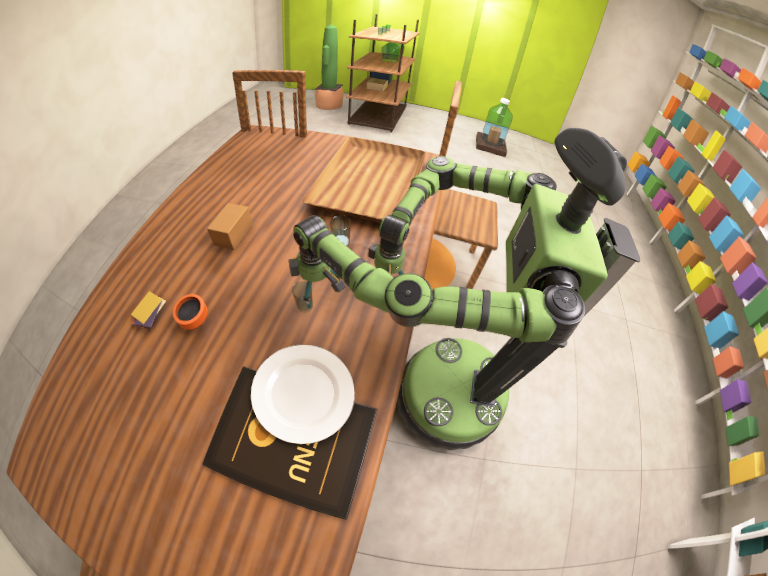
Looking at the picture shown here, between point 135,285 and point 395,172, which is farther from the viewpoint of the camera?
point 395,172

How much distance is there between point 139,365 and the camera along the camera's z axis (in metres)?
0.790

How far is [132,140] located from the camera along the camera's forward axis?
2382mm

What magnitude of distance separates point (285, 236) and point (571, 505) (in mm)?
1994

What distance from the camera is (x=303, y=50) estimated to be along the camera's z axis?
3.536 metres

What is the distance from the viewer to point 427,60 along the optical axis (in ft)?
11.094

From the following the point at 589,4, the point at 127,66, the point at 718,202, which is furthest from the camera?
the point at 589,4

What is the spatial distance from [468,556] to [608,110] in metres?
5.142

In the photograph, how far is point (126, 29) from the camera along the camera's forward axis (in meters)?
1.614

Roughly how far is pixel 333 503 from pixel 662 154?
4.092 meters

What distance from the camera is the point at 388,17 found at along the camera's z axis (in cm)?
300.3

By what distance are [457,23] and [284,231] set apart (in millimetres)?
3659

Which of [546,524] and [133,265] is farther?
[546,524]

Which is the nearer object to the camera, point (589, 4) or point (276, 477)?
point (276, 477)

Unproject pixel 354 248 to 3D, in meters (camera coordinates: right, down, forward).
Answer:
(-0.106, -0.143, 1.152)

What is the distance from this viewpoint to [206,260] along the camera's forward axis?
3.465 feet

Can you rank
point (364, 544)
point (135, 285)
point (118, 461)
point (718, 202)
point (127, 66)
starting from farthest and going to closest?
point (127, 66) > point (718, 202) > point (364, 544) > point (135, 285) > point (118, 461)

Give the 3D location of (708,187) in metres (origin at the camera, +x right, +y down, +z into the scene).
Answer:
(3.499, -1.084, 2.073)

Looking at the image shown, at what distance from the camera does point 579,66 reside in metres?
2.819

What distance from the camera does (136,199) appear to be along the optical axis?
2.379m

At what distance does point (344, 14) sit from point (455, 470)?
478.5 cm

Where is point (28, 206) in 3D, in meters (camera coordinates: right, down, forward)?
(-2.910, -0.667, 1.396)

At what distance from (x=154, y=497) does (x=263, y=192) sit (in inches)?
48.18
